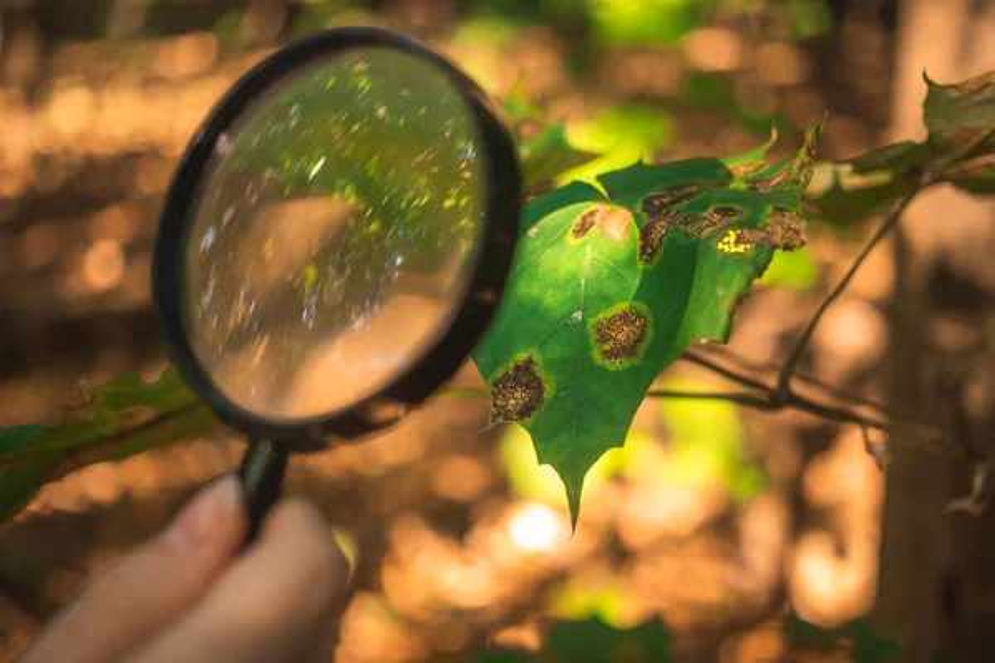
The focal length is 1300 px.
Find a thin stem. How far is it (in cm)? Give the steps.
Location: (834, 295)
Edges: (775, 396), (914, 191)
Span in pixels = √((914 − 775)² + (396 − 191)²) = 248 px
Real span ≈ 5.3 cm
Distance = focal length × real span / span in pixels = 1300 × 5.3 / 248 = 27.8 cm
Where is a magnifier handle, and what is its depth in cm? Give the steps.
Location: (261, 481)
Edges: (249, 544), (267, 440)
Span in pixels = √((267 − 249)² + (544 − 440)²) = 106 px
Real span ≈ 2.0 cm
Distance = focal length × real span / span in pixels = 1300 × 2.0 / 106 = 24.5 cm
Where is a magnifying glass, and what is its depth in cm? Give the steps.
Location: (332, 242)
Edges: (252, 536), (417, 43)
Span in pixels = √((417 − 252)² + (536 − 43)²) = 520 px
Real span ≈ 10.9 cm
Distance = focal length × real span / span in pixels = 1300 × 10.9 / 520 = 27.2 cm
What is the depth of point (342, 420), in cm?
24.4
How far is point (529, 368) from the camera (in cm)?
24.3
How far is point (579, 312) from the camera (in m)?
0.245
